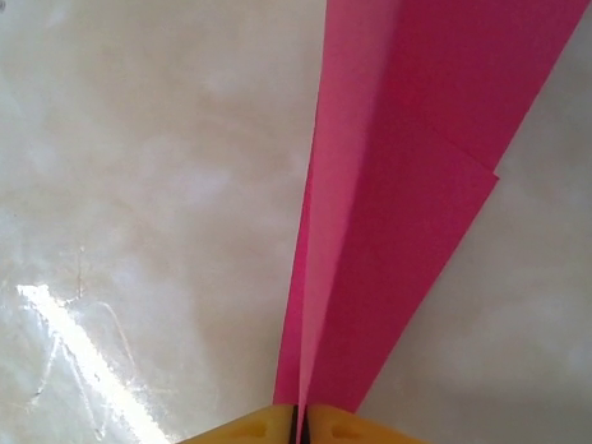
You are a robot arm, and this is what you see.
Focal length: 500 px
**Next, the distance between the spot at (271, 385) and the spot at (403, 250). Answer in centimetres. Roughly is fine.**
4 cm

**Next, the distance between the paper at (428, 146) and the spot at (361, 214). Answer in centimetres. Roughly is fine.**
2 cm

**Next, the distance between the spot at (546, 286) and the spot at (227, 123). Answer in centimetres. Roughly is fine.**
8 cm

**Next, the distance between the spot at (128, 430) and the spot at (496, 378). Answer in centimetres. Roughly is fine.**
8 cm

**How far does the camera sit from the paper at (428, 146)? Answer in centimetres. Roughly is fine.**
11 cm

